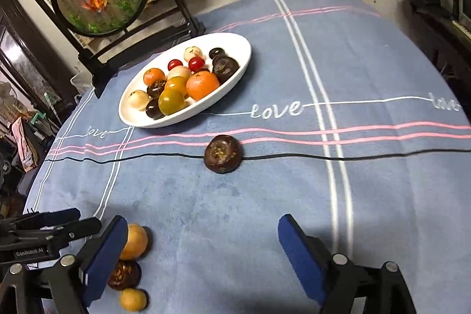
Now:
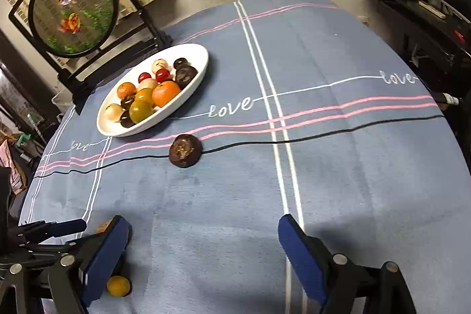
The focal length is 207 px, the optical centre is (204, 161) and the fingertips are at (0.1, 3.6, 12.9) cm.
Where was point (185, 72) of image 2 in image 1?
[225, 63]
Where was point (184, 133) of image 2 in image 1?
[224, 134]
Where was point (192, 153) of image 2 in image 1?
[233, 158]
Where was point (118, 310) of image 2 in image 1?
out of view
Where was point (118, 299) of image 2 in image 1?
out of view
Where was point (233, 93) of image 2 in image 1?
[280, 94]
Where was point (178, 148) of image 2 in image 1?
[216, 151]
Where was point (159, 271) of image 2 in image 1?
[183, 291]
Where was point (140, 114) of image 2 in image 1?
[171, 105]
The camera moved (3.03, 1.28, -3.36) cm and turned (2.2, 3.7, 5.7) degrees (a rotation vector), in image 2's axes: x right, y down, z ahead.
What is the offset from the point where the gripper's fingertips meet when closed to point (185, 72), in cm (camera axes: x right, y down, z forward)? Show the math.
Match in image 1: (225, 63)
Lens distortion: too large to triangulate
Estimated depth ≈ 31.5 cm
Right of the camera ≈ -3.1 cm
Down from the camera ≈ -14.5 cm
From the fingertips = (right, down, depth) - fingertips = (-3.1, -14.5, 31.5) - (0.1, 3.6, 12.9) = (-3.2, -18.1, 18.6) cm
Is that point where the fingertips would close? no
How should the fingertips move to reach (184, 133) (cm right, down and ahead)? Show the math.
Match in image 1: (224, 134)
Lens distortion: small
Corrected for the turn = (224, 134) rotated by (-2.2, -3.7, -5.7) degrees = (208, 141)
Shift in x = 208 - 184 = 24 px
Pixels from centre = 208 - 204 = 4 px
Depth = (focal length × move right - pixels from centre × move ahead) / shift = (207 × 3.03 - 4 × (-3.36)) / 24 = (627.21 - (-13.44)) / 24 = 640.65 / 24 = 26.7 cm
Right of the camera = (x - centre x) × depth / focal length = (184 - 204) × 26.7 / 207 = -2.6 cm
Down from the camera = (y - centre y) × depth / focal length = (133 - 161) × 26.7 / 207 = -3.6 cm
From the fingertips = (right, down, depth) - fingertips = (-2.6, -3.6, 26.7) - (0.1, 3.6, 12.9) = (-2.7, -7.2, 13.8) cm
Is that point where the fingertips would close? no
